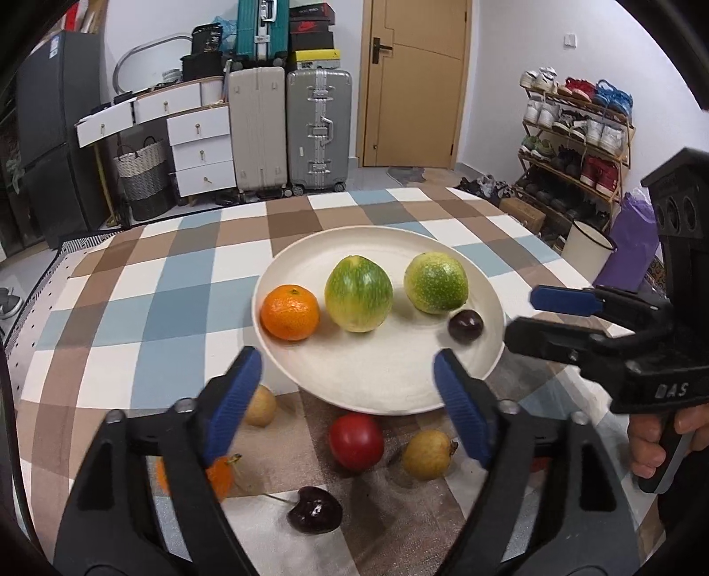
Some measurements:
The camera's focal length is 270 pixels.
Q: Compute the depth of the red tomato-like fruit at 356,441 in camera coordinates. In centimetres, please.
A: 13.5 cm.
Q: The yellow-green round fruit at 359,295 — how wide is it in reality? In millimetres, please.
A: 54 mm.
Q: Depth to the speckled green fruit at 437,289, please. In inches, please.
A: 8.7 in.
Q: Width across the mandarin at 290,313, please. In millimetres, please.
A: 47 mm.
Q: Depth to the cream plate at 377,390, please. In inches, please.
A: 7.5 in.
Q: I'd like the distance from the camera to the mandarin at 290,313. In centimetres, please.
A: 19.9 cm.
